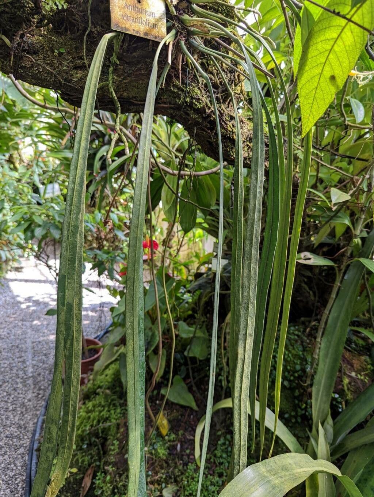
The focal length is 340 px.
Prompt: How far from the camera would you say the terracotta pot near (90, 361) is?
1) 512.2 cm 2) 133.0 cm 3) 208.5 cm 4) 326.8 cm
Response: 2

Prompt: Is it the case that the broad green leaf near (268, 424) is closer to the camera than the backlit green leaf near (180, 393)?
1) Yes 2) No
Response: 1

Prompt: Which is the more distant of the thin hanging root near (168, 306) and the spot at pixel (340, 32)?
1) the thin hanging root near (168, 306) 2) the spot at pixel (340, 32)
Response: 1

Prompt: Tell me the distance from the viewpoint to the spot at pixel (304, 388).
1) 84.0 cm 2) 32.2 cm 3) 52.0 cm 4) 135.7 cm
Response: 1

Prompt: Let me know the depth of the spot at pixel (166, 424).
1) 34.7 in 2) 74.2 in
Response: 1

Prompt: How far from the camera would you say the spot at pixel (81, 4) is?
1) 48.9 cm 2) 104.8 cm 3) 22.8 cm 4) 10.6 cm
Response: 1

